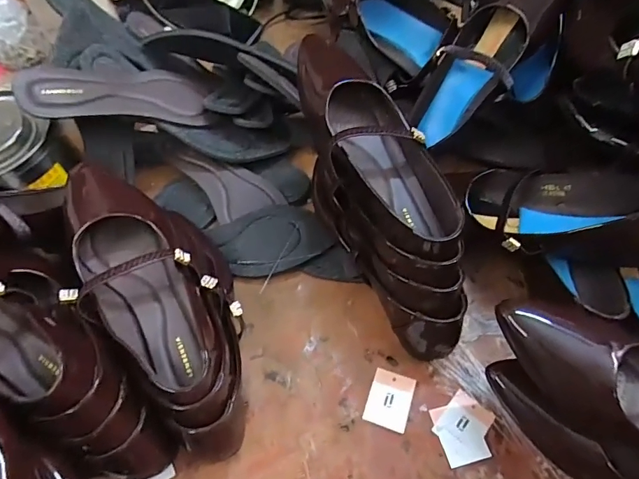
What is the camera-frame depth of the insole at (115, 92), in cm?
48.7
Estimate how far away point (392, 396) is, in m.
0.406
